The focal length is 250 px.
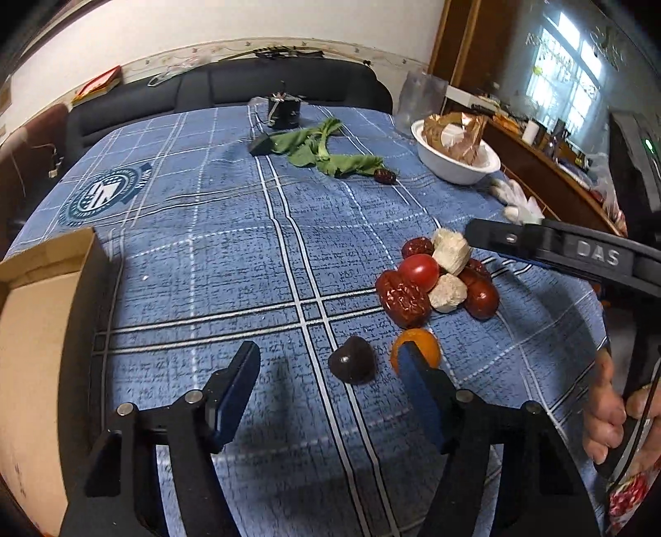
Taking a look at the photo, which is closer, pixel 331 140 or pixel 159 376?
pixel 159 376

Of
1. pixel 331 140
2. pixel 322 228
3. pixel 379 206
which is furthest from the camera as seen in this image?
pixel 331 140

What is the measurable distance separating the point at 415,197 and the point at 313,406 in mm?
251

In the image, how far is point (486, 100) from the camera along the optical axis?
657 millimetres

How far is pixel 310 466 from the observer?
102mm

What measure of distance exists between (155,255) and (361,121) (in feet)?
1.494

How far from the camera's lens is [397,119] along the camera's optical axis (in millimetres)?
419

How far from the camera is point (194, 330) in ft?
0.461

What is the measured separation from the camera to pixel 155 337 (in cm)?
13.1

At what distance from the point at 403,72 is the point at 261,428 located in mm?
1680

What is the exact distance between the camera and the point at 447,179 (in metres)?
0.319

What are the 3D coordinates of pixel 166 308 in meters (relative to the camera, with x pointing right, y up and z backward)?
(-0.110, -0.020, -0.145)

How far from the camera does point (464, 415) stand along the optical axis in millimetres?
63

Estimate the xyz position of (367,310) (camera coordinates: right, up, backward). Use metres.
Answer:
(0.026, -0.022, -0.171)

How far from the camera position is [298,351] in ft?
0.476

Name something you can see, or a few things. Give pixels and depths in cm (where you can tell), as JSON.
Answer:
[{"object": "blue plaid tablecloth", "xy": [231, 264], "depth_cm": 17.7}, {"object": "cherry tomato", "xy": [421, 268], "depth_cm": 17.1}, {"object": "small orange fruit", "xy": [421, 345]}, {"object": "cardboard box", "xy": [37, 330]}]

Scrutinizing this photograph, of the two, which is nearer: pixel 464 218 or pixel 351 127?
pixel 464 218

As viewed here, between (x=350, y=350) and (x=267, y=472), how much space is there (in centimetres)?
7.9
